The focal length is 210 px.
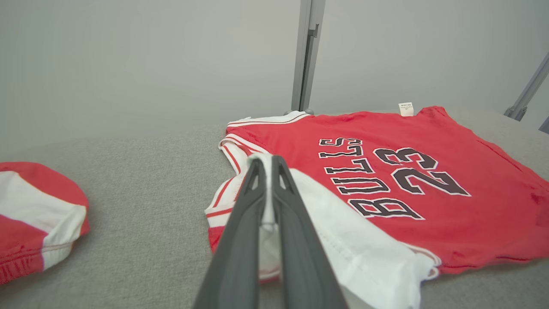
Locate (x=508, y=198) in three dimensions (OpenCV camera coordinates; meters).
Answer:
(0.271, 0.057, 0.231)

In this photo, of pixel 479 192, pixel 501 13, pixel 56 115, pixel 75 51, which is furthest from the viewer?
pixel 501 13

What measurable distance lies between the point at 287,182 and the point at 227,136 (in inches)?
9.18

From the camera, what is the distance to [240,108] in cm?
67.4

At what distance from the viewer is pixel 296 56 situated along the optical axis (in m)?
0.619

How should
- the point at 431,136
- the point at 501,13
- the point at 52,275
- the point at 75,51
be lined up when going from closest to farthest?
the point at 52,275, the point at 431,136, the point at 75,51, the point at 501,13

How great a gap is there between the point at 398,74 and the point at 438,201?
0.642 m

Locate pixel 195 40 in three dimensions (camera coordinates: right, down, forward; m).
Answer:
(-0.203, -0.281, 0.541)

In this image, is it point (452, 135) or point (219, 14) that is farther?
point (219, 14)

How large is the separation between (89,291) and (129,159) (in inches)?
6.99

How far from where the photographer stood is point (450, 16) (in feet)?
2.095

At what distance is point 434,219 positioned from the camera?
8.03 inches

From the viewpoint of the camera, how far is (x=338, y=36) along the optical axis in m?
0.610

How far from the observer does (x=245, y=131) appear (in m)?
0.332

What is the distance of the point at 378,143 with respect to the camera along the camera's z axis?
0.319 m

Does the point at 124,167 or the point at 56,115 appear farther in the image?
the point at 56,115

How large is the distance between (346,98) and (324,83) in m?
0.108

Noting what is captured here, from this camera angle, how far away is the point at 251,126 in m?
0.351

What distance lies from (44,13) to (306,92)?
690 mm

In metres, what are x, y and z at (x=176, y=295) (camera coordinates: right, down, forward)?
(-0.072, 0.108, 0.152)

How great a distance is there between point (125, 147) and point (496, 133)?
0.649 meters

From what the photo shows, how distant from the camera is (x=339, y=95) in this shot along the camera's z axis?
727mm

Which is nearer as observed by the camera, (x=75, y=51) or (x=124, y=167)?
(x=124, y=167)
